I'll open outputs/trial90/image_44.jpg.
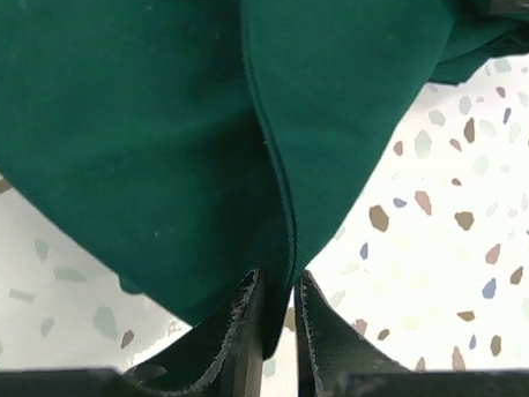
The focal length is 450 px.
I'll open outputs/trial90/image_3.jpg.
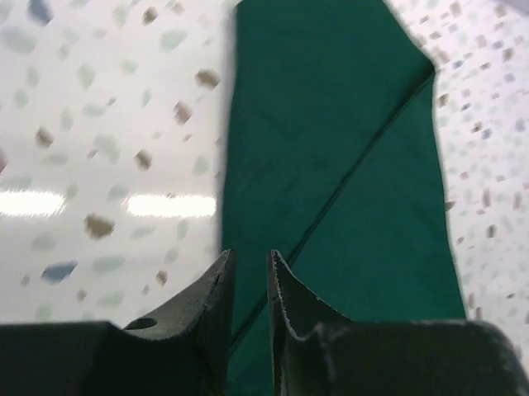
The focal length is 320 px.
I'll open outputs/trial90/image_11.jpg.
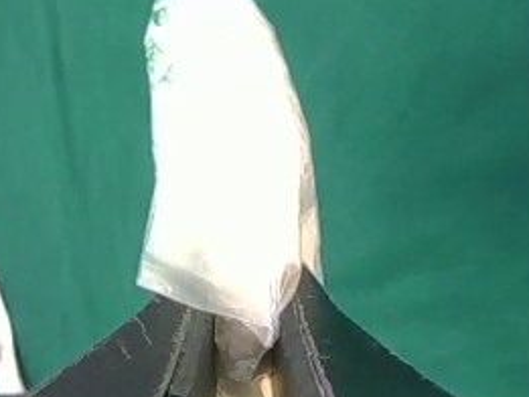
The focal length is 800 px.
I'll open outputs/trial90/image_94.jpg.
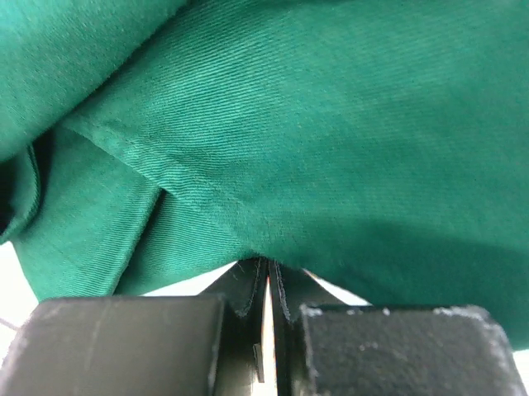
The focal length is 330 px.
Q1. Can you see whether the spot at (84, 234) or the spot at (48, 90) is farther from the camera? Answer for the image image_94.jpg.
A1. the spot at (84, 234)

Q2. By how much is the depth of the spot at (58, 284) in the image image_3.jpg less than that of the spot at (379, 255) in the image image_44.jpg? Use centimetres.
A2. 7.4 centimeters

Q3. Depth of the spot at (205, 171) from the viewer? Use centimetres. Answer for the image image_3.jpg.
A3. around 26.6 centimeters

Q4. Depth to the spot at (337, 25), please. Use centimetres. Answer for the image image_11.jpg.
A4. around 27.7 centimeters

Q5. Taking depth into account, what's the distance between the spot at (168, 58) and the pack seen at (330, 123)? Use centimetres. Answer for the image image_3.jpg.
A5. around 16.1 centimeters

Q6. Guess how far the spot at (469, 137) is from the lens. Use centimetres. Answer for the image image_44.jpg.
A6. around 32.9 centimeters

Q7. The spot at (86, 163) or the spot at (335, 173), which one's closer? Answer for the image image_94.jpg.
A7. the spot at (335, 173)

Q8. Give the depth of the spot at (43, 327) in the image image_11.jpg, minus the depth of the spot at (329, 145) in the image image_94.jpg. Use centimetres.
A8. 38.6 centimeters

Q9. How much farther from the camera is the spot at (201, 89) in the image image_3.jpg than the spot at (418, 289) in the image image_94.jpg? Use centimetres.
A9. 16.6 centimeters

